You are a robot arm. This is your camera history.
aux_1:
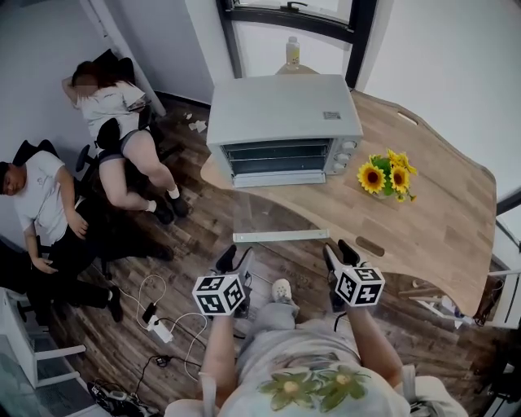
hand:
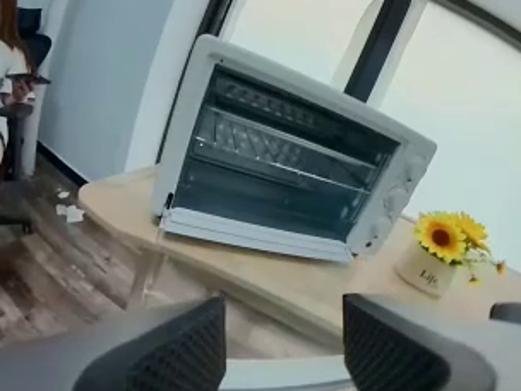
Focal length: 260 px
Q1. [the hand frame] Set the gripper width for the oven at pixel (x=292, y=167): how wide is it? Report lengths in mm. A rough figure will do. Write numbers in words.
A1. two hundred fifty-five millimetres

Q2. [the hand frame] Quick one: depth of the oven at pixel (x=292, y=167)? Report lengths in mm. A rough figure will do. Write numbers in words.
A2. three hundred ninety millimetres

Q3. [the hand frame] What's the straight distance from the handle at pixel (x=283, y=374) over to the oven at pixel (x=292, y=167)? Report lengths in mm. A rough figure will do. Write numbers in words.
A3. two hundred sixty-nine millimetres

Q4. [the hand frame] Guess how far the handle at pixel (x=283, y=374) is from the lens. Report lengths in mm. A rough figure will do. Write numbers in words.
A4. two hundred twelve millimetres

